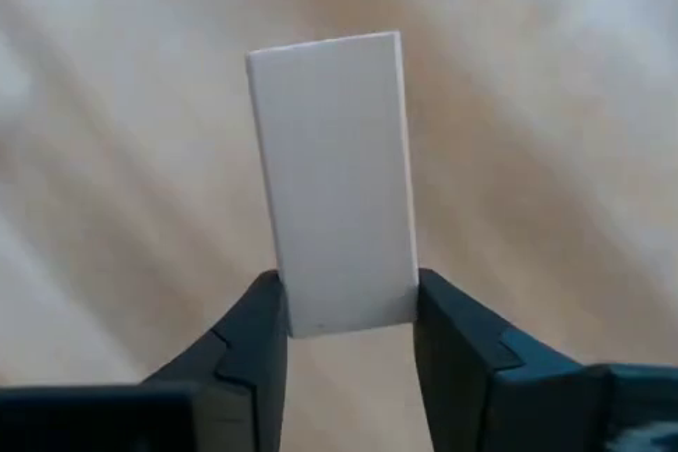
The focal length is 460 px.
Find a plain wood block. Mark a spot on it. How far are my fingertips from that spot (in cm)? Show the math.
Where the fingertips would meet: at (345, 290), depth ≈ 10.9 cm
Plain wood block: at (325, 84), depth ≈ 9.1 cm
Forward = object depth − fingertip depth = 9.1 − 10.9 = -1.8 cm
Right of the fingertips ≈ -0.6 cm
Down from the fingertips ≈ -4.4 cm
Straight-line distance = √(forward² + right² + down²) = √((-1.8)² + (-0.6)² + (-4.4)²) = 4.8 cm
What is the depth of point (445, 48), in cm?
16.1
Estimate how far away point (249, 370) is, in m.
0.07
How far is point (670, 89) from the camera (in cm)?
16.0
